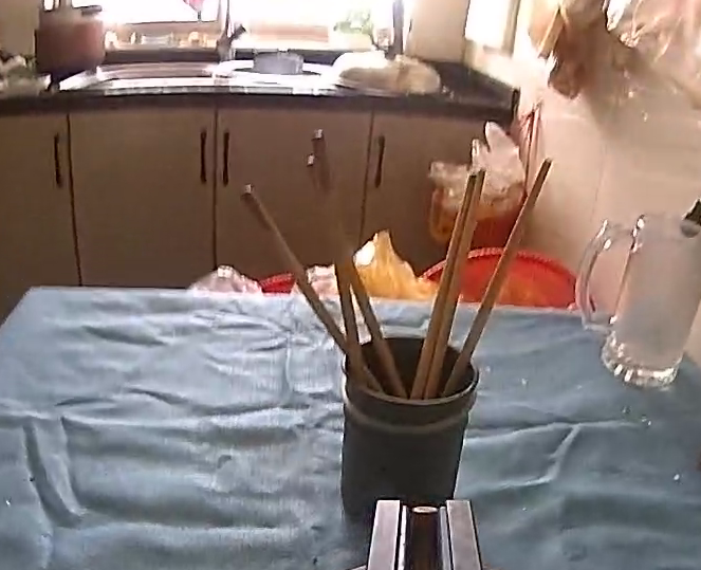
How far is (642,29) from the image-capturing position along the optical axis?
0.721m

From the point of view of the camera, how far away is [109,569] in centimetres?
34.5

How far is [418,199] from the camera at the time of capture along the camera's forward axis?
163.1 cm

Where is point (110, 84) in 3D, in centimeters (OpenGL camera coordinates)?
(-61.3, 51.4, -152.0)

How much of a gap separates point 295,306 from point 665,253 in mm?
367

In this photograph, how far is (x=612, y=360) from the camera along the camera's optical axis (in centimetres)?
61.1

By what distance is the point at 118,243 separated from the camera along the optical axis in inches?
63.47

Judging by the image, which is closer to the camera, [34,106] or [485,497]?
[485,497]

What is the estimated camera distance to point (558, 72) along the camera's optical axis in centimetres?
112.8

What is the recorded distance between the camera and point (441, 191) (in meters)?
1.435

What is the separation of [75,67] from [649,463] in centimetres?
182.3

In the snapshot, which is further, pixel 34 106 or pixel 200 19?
pixel 200 19

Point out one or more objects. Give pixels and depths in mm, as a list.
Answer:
- dark round holder [409,436]: 363 mm
- blue cloth [92,494]: 400 mm

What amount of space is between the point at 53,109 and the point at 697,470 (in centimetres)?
152.9

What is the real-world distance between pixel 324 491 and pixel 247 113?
123.1 centimetres

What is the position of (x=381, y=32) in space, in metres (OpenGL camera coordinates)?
(0.083, 0.820, -1.997)

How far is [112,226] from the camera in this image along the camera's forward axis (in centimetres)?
159.0

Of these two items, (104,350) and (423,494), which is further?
(104,350)
